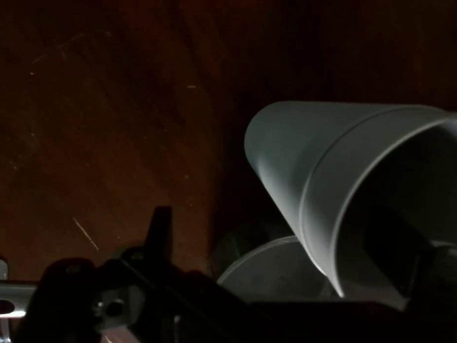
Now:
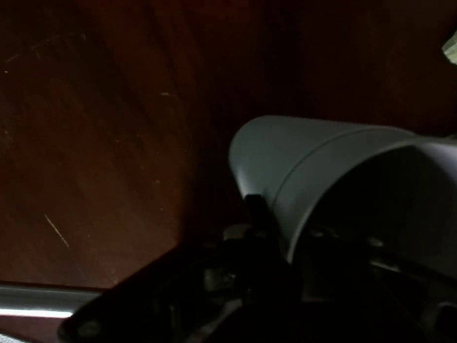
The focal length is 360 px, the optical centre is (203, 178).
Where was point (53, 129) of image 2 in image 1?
[80, 129]
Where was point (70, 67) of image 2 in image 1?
[95, 64]
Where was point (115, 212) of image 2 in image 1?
[145, 210]
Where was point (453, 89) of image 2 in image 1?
out of view
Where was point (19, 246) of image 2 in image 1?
[48, 253]
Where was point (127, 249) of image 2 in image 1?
hidden
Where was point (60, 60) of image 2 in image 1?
[85, 58]
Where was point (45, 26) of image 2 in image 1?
[70, 25]
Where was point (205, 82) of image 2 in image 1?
[230, 72]
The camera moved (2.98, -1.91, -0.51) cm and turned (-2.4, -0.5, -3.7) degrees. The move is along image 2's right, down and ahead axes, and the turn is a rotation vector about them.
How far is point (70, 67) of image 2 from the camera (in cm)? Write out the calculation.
Same point in image 1: (95, 64)
Lens distortion: small
With the camera's turn undone = (95, 64) rotated by (2.4, 0.5, 3.7) degrees = (105, 41)
Parallax in x = 105 - 70 = 35 px
Pixels from centre = 105 - 203 = -98 px
Depth = (focal length * move right - pixels from centre * move ahead) / parallax = (360 * 2.98 - (-98) * (-0.51)) / 35 = (1072.8 - 49.98) / 35 = 1022.82 / 35 = 29.2 cm
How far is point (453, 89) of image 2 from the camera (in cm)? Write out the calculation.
Same point in image 1: out of view, so can't triangulate
Estimated depth ≈ 32.5 cm
